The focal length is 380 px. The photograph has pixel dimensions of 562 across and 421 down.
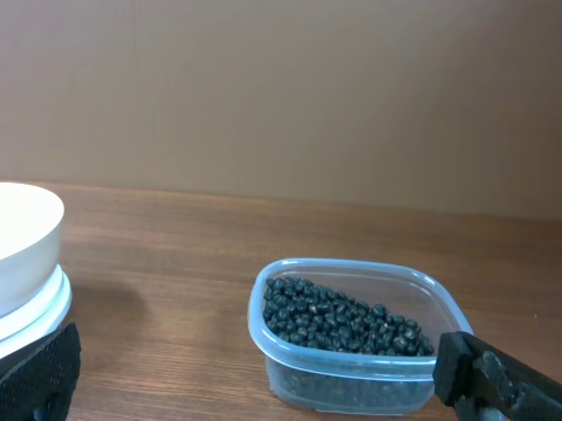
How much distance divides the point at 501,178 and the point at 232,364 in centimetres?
52.9

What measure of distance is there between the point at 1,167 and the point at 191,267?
1.412ft

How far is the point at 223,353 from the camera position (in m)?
0.33

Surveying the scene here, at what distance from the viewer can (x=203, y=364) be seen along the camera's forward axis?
316 millimetres

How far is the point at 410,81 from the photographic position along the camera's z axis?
55.7 cm

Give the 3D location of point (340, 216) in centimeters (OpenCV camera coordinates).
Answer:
(9.1, 1.0, 59.4)

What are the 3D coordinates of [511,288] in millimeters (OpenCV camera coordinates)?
(272, 92, 459)

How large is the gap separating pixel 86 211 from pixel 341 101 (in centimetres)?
41.0

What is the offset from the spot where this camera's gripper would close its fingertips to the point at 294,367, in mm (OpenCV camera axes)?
(13, 67, 149)

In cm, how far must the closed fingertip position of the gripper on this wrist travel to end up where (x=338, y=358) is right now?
16.3

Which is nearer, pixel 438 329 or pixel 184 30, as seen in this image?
pixel 438 329

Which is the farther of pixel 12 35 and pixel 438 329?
pixel 12 35

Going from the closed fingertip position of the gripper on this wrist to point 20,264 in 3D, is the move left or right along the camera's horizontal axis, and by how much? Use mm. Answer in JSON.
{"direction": "left", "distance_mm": 188}

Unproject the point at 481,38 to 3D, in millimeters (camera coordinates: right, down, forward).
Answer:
(277, -239, 533)

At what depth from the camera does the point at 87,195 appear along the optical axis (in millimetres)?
589

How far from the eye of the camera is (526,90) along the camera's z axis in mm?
563

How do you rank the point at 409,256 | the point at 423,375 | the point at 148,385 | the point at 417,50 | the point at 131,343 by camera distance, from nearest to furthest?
1. the point at 423,375
2. the point at 148,385
3. the point at 131,343
4. the point at 409,256
5. the point at 417,50

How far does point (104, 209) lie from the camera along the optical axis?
1.800ft

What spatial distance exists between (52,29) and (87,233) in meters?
0.30

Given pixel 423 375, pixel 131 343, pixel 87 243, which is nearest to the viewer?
pixel 423 375

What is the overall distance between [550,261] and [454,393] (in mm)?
541

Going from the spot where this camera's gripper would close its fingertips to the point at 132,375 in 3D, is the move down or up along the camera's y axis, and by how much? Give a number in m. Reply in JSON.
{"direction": "down", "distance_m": 0.099}

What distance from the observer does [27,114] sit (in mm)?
578

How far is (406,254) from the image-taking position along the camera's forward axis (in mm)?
508

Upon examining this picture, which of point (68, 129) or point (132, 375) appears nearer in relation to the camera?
point (132, 375)

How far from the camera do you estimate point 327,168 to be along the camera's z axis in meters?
0.62

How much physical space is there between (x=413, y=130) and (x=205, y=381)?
0.47 meters
